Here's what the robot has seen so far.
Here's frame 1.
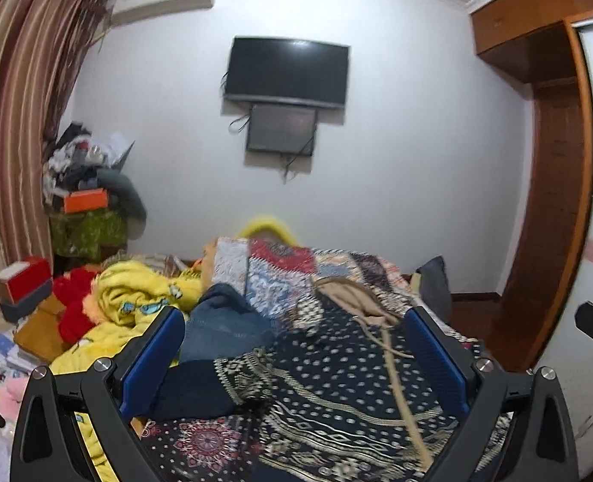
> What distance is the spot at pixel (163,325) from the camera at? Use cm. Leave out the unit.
9.9
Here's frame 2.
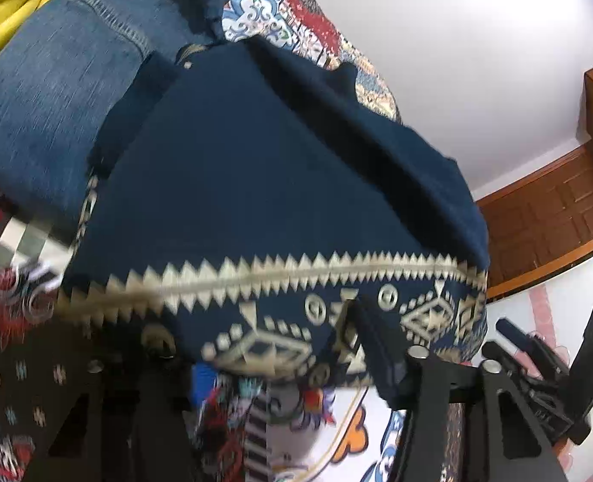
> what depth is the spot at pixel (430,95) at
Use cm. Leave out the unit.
117.7
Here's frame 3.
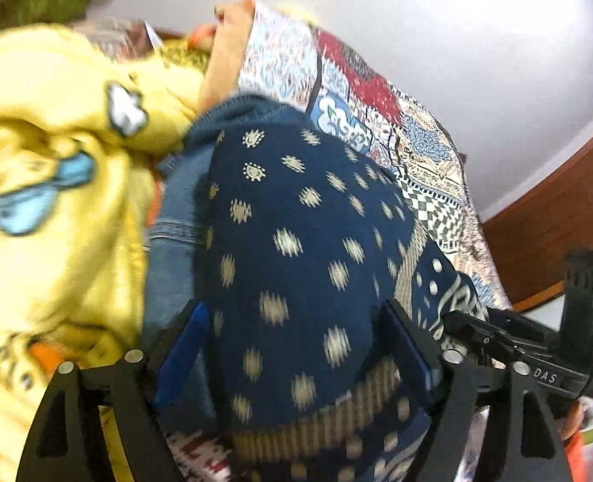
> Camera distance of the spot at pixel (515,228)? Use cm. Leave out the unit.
159.5
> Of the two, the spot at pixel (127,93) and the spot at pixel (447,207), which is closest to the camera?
spot at pixel (127,93)
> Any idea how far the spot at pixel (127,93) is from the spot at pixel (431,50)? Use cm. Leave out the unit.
132.9
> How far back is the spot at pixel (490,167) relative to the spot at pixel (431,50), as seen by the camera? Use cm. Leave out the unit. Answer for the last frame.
59.3
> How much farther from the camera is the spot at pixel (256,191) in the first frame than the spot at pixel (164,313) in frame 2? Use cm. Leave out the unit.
152.3
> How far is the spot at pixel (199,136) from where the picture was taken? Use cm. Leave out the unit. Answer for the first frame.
146.9
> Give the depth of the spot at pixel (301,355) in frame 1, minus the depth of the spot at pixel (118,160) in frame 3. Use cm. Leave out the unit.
33.5
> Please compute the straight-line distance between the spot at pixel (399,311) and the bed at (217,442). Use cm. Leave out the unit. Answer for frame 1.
64.8
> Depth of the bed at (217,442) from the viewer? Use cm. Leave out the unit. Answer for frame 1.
29.6
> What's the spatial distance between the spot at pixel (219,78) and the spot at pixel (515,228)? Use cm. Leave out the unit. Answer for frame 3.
232.2
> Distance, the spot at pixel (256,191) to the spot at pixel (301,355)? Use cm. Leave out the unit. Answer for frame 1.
126.3
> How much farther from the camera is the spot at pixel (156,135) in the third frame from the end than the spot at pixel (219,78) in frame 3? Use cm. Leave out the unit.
122.7
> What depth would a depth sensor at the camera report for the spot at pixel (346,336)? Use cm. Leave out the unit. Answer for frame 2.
10.5
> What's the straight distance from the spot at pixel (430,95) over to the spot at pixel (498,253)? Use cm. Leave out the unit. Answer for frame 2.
126.4
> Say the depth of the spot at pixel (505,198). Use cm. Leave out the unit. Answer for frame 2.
162.2
